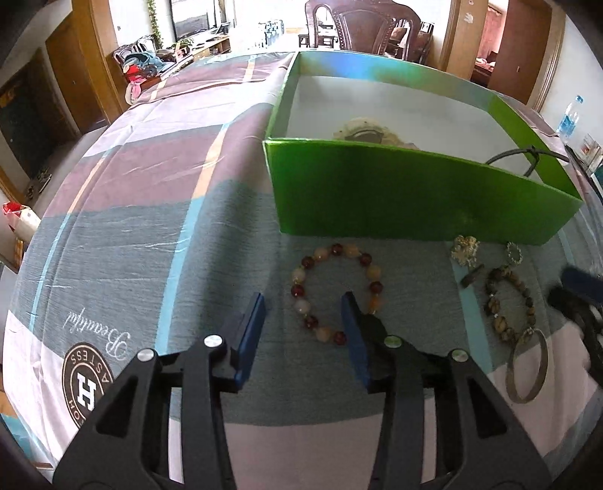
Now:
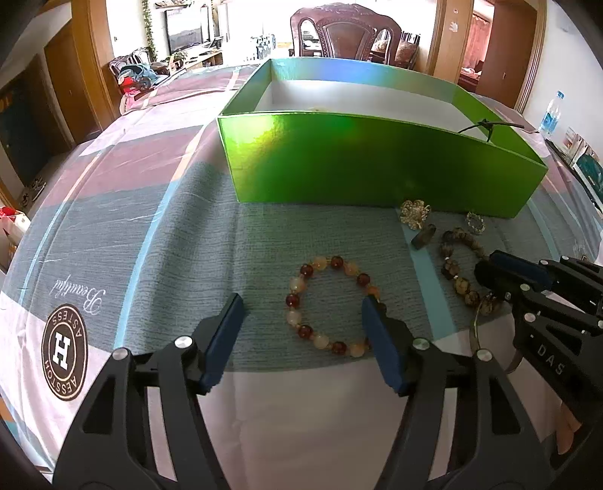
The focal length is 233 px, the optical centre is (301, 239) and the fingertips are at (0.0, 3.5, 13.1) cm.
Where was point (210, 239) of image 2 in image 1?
[250, 280]
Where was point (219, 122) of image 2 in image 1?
[266, 148]
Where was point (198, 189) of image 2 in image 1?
[231, 216]
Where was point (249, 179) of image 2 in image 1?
[296, 210]
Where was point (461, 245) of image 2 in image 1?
[505, 282]
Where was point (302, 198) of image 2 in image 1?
[352, 231]
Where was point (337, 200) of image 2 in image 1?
[391, 233]
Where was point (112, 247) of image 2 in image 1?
[131, 281]
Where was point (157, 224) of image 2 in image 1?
[184, 256]
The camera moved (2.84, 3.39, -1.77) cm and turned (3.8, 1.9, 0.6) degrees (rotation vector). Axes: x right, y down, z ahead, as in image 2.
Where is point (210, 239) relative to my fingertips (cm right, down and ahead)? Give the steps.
Same point in image 1: (250, 280)
Lens distortion: small
Without the rotation = (250, 280) rotated by (-3.8, -1.9, -0.6) degrees = (242, 297)
Shift in y = 297 - 239 = 58 px
Pixels from centre = 297 - 239 = 58 px
Depth = (focal length × move down - pixels from centre × move ahead) / shift = (233 × 3.39 - 58 × (-1.77)) / 58 = (789.87 - (-102.66)) / 58 = 892.53 / 58 = 15.4 cm
Right of the camera ≈ -6.4 cm
Down from the camera ≈ 0.0 cm
From the fingertips = (right, down, depth) - fingertips = (-6.4, 0.0, 15.4) - (0.0, 3.5, 13.1) = (-6.4, -3.5, 2.3) cm
Between the fingers? no
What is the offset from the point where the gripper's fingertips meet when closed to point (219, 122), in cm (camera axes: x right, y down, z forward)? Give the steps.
Same point in image 1: (266, 148)
Lens distortion: too large to triangulate
Depth ≈ 11.4 cm
Right of the camera ≈ -4.6 cm
Down from the camera ≈ -6.6 cm
From the fingertips = (right, down, depth) - fingertips = (-4.6, -6.6, 11.4) - (0.0, 3.5, 13.1) = (-4.6, -10.1, -1.7) cm
Between the fingers? no
